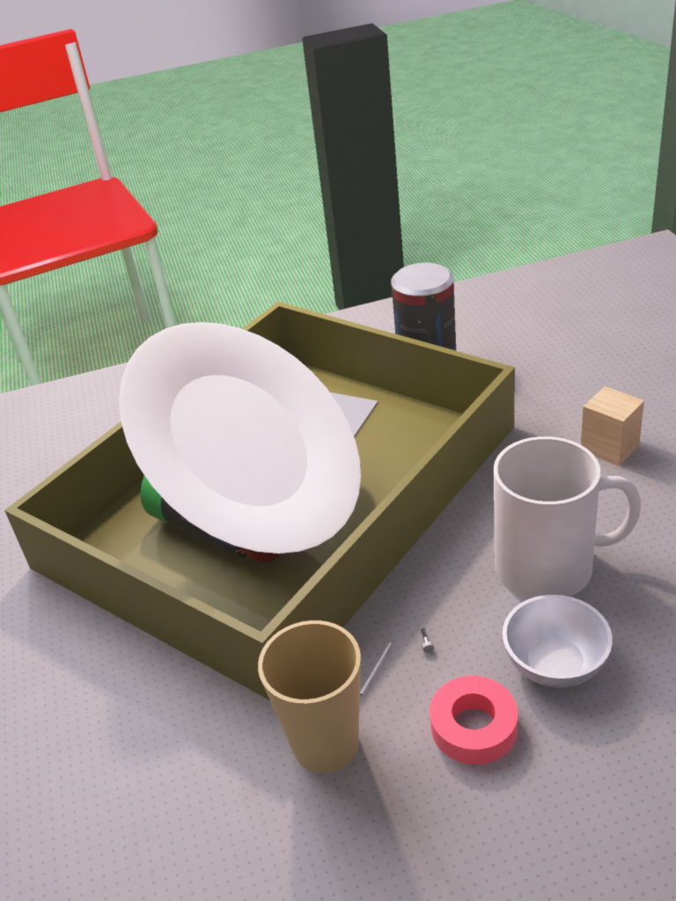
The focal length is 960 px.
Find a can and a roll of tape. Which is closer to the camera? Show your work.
Can: at (425, 303), depth ≈ 99.7 cm
Roll of tape: at (473, 740), depth ≈ 69.0 cm
Compare the depths: 69.0 < 99.7
Closer to the camera: roll of tape
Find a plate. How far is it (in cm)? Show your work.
Pixel: (239, 437)
Opposite edges: (144, 342), (334, 532)
Size in pixels = √((334 - 144)² + (532 - 342)²) = 269 px
Real size ≈ 23.4 cm
Distance = focal length × real size / size in pixels = 960 × 23.4 / 269 = 83.5 cm
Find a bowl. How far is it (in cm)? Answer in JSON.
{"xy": [557, 640], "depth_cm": 77.1}
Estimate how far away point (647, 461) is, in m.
0.931
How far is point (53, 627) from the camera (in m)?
0.846
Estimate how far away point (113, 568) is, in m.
0.793
